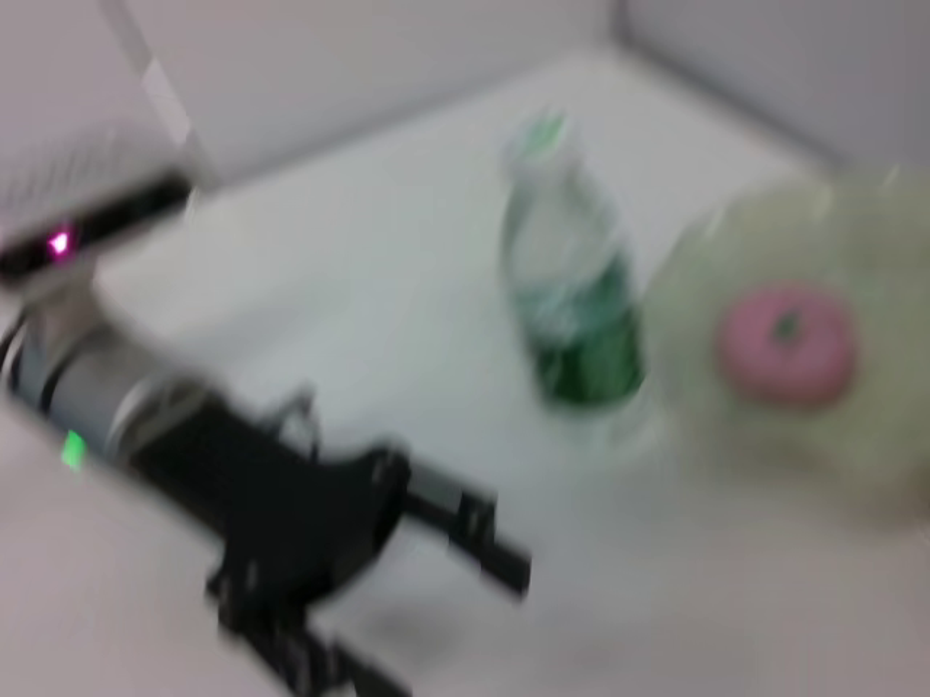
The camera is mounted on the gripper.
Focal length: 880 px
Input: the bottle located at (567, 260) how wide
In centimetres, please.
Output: 5.7 centimetres
